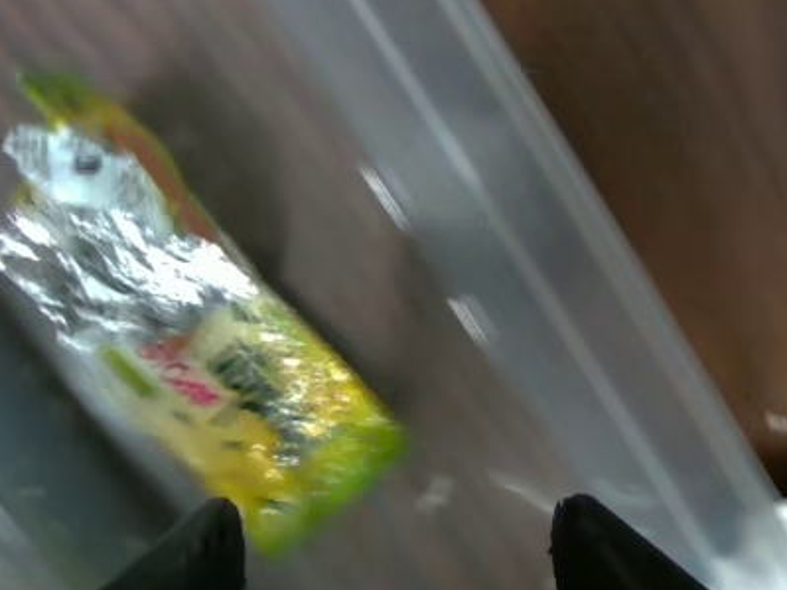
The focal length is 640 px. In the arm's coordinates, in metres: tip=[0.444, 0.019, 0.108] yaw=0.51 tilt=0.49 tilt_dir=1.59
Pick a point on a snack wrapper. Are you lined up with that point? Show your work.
Snack wrapper: at (233, 387)
Spot straight below the gripper: (317, 413)
Error right in the picture ≈ -0.023 m
Error up in the picture ≈ 0.008 m
Picture right, in the arm's axes = (cos(yaw), sin(yaw)) = (cos(0.51), sin(0.51)) = (0.873, 0.488)
Picture up, in the arm's axes = (-sin(yaw), cos(yaw)) = (-0.488, 0.873)
Move = error right * picture right + error up * picture up = -0.023 * (0.873, 0.488) + 0.008 * (-0.488, 0.873) = (-0.024, -0.004) m
Goal = tip + move = (0.444, 0.019) + (-0.024, -0.004) = (0.420, 0.015) m
Distance to move = sqrt((-0.024)^2 + (-0.004)^2) = 0.024 m
Lined up (within 0.02 m)? 0.024 >= 0.02, so no
